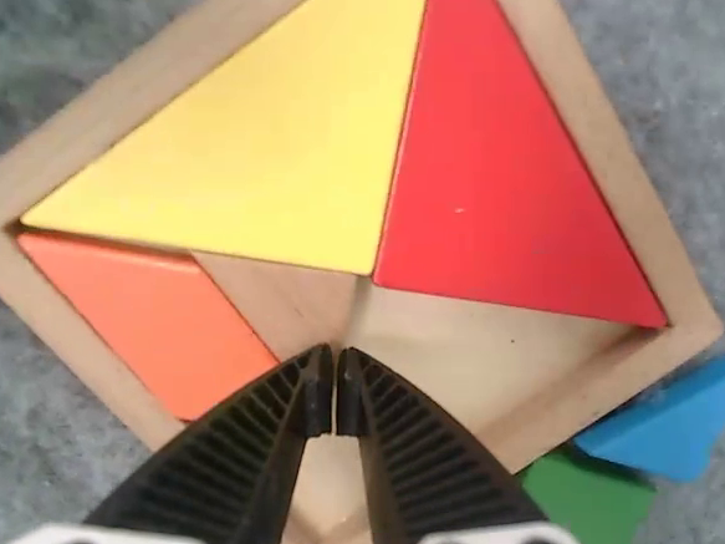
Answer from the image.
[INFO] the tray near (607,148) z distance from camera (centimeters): 11.8
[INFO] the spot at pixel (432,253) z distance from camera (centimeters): 11.8
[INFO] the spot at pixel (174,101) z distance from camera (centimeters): 10.4
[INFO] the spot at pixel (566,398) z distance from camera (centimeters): 13.6
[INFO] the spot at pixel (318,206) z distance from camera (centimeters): 11.3
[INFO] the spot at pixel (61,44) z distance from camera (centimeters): 10.8
